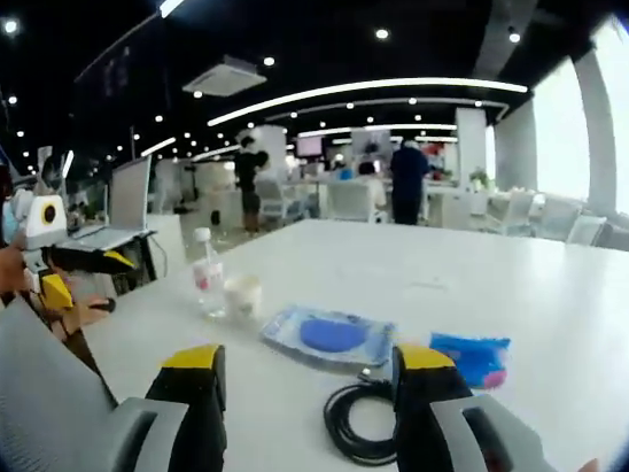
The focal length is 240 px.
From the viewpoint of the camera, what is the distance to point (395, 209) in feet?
9.40

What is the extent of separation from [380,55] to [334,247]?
3443 millimetres

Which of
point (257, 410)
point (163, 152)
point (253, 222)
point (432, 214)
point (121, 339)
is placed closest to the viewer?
point (257, 410)

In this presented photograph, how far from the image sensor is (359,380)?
0.920ft

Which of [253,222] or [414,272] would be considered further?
[253,222]

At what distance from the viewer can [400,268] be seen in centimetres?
64.1

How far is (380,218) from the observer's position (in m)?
2.50

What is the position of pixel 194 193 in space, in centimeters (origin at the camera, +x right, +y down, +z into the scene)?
(-266.4, -96.5, 492.6)

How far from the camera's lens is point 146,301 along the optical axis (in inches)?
19.40

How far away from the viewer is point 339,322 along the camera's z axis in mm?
404

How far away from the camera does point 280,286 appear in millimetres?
574

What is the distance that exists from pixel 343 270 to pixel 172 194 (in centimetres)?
508.9

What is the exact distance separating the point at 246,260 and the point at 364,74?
405.9 cm

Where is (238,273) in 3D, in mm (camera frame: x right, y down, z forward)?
(-215, 106, 659)

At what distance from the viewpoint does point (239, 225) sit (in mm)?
4603

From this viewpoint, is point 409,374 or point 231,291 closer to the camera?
point 409,374

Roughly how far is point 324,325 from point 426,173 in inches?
108.95

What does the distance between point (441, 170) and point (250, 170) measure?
4365 mm

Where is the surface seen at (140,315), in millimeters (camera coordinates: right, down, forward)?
(-393, 178, 428)

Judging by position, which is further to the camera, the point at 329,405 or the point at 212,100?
the point at 212,100

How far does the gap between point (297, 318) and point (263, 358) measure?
0.11m

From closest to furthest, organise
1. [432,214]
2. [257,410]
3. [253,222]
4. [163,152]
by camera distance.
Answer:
[257,410]
[432,214]
[253,222]
[163,152]

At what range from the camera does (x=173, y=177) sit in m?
4.57
